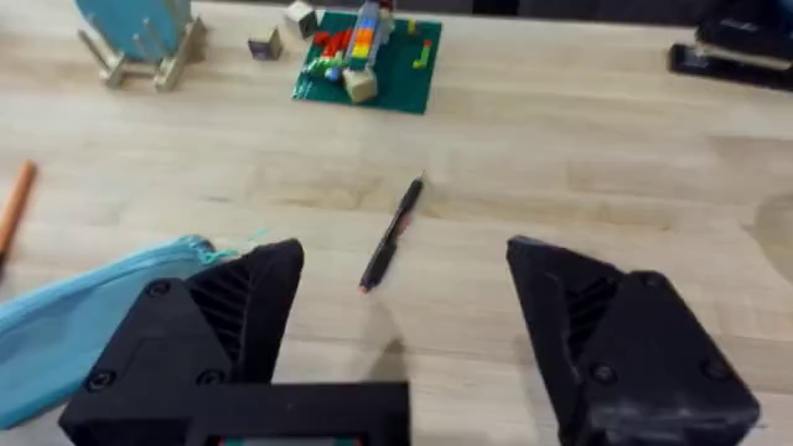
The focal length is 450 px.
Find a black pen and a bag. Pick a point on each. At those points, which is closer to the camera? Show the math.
Black pen: pixel (393, 233), depth ≈ 44.8 cm
Bag: pixel (86, 315), depth ≈ 34.9 cm
Depths: 34.9 < 44.8
Closer: bag
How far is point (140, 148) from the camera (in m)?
0.510
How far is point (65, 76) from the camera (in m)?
0.567
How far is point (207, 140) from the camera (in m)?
0.513
